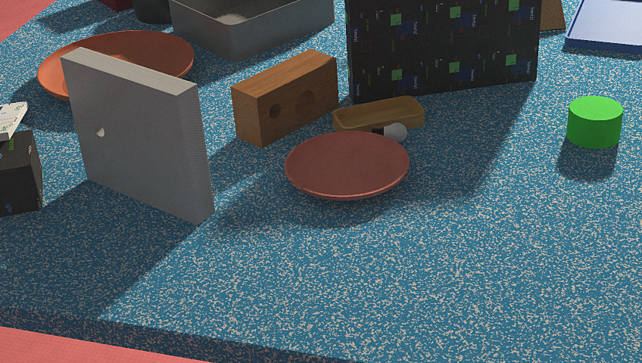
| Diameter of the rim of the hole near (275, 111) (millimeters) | 18 |
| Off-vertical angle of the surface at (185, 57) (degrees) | 56 |
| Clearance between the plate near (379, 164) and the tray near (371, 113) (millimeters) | 6 |
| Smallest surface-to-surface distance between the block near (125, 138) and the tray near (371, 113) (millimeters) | 189 |
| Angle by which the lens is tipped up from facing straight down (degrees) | 57 |
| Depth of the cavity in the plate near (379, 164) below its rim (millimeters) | 13 |
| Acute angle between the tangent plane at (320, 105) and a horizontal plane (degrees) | 90 |
